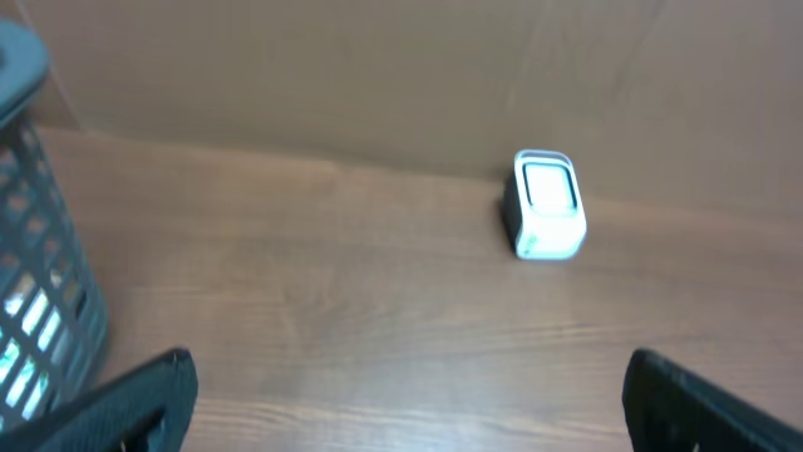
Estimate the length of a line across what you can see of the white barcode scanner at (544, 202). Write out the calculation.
Physical span ≈ 15.2 cm
Opposite edges: (544, 151), (544, 259)
Span in the image = 259 − 151 = 108 px
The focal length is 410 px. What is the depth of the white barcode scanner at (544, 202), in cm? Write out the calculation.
Depth = focal length × physical span / span in the image = 410 × 15.2 / 108 = 57.7 cm
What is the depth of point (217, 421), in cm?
36.5
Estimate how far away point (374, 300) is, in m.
0.477
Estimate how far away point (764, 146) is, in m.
0.608
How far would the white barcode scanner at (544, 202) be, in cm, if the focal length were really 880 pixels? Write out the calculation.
Depth = focal length × physical span / span in the image = 880 × 15.2 / 108 = 123.9 cm
